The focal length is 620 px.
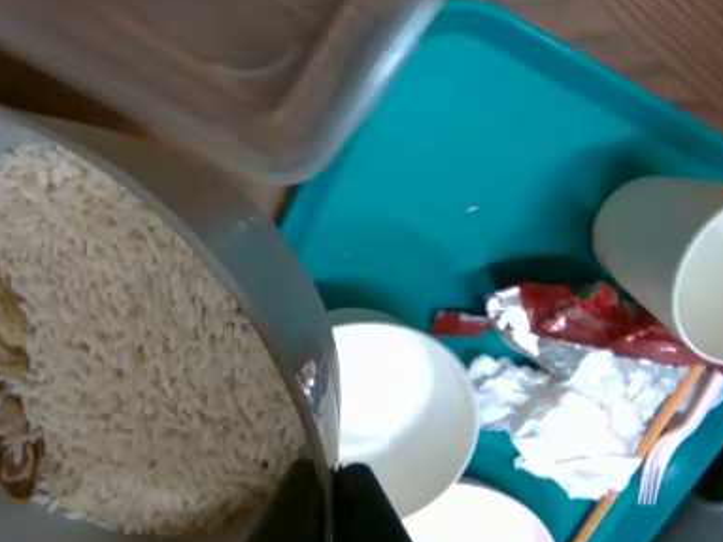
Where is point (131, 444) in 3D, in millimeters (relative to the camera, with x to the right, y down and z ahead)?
(-50, 37, 129)

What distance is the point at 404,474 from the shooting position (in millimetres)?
326

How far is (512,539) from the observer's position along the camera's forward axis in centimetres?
39.0

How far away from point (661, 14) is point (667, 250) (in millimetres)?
122

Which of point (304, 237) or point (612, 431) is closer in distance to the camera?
point (304, 237)

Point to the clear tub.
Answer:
(235, 44)

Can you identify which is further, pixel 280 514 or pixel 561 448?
pixel 561 448

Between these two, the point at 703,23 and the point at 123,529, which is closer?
the point at 123,529

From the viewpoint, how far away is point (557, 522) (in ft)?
1.315

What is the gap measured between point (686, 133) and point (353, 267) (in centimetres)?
17.8

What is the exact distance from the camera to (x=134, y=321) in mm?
121

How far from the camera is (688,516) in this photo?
0.394 m

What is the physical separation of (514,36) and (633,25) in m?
0.065

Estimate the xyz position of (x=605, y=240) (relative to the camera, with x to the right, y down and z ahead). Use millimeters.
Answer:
(123, -15, 316)

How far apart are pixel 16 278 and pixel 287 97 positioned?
0.184m

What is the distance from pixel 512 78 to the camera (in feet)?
0.970

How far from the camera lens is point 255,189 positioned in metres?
0.293

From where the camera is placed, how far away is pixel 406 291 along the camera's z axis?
324 millimetres
